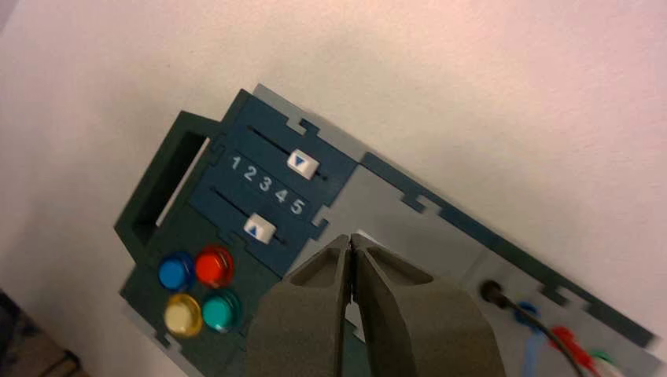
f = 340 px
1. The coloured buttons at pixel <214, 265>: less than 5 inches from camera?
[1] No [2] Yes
[1] No
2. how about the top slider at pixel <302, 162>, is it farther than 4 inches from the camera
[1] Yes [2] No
[1] Yes
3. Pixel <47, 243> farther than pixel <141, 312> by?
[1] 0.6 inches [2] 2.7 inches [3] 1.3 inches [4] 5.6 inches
[4] 5.6 inches
